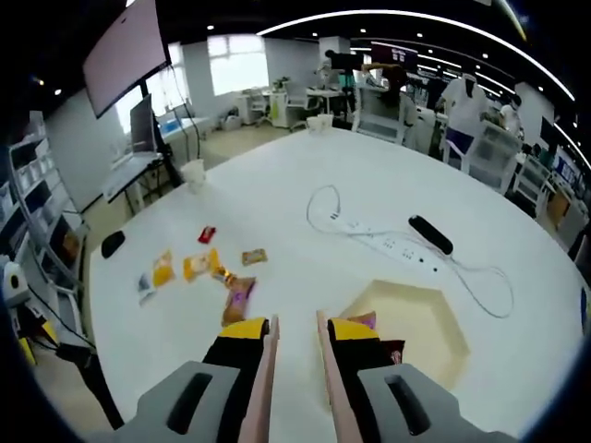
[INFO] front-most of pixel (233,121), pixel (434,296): pixel (434,296)
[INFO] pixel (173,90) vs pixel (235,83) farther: pixel (235,83)
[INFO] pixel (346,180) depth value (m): 0.51
